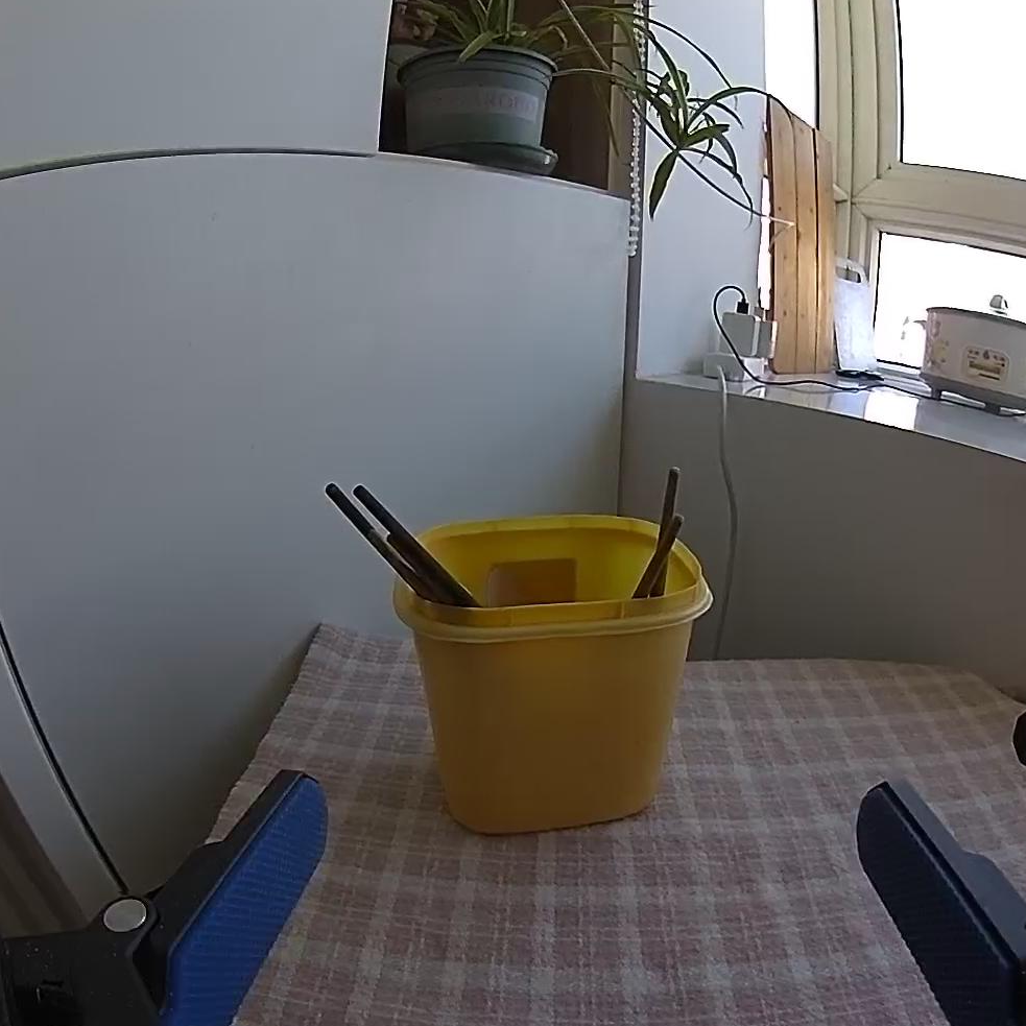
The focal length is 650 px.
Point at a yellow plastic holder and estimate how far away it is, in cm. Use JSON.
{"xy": [550, 691], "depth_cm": 28.0}
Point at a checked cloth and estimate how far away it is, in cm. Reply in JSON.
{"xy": [689, 983], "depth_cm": 24.4}
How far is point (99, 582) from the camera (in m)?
0.32
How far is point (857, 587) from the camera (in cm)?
57.7
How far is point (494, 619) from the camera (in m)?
0.26
